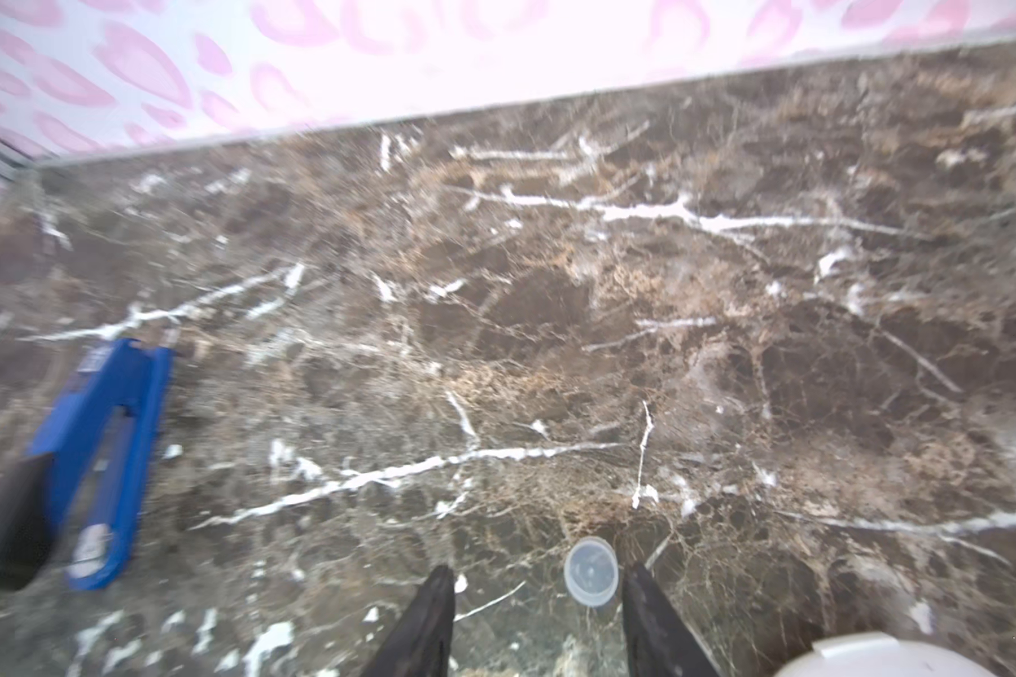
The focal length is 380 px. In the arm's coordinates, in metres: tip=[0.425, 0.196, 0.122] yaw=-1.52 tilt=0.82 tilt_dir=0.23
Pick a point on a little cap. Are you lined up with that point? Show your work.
Little cap: pixel (591, 570)
Spot straight below the gripper: (573, 514)
Gap right in the picture: about 0.008 m
Gap up in the picture: about -0.025 m
Picture right, in the arm's axes = (cos(yaw), sin(yaw)) = (cos(-1.52), sin(-1.52)) = (0.051, -0.999)
Picture up, in the arm's axes = (-sin(yaw), cos(yaw)) = (0.999, 0.051)
Move = gap right * picture right + gap up * picture up = 0.008 * (0.051, -0.999) + (-0.025) * (0.999, 0.051) = (-0.025, -0.009) m
Goal = tip + move = (0.425, 0.196) + (-0.025, -0.009) = (0.400, 0.187) m
Distance to move = sqrt((-0.025)^2 + (-0.009)^2) = 0.027 m
Lined up (within 0.02 m)? 0.027 >= 0.02, so no
